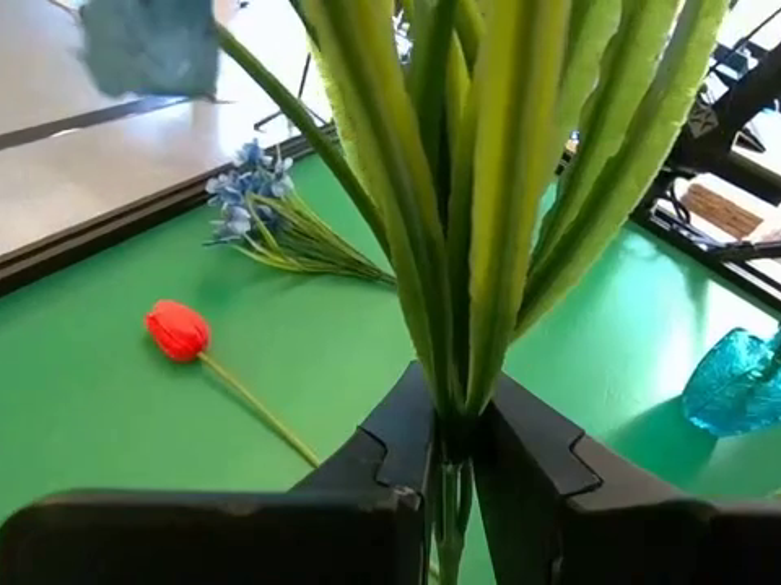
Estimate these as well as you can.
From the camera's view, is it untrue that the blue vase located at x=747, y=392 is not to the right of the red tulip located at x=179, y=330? Yes
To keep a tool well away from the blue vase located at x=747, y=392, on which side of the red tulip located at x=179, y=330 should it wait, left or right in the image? Left
